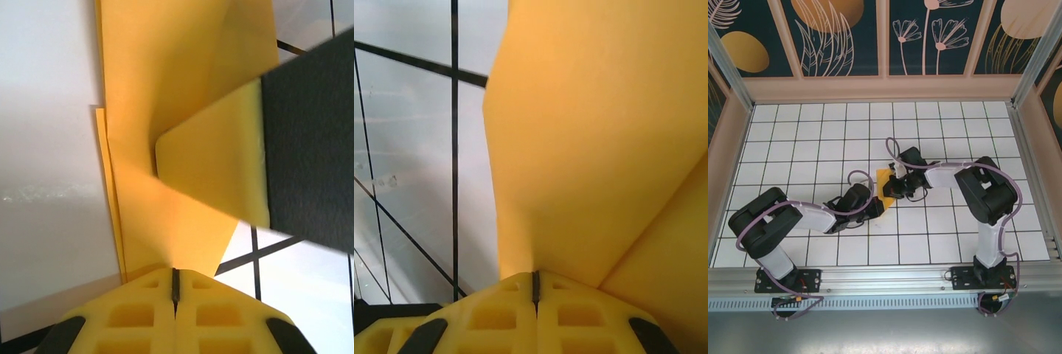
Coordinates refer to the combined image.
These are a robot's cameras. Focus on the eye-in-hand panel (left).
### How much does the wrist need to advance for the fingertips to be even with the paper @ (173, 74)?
3.7 cm

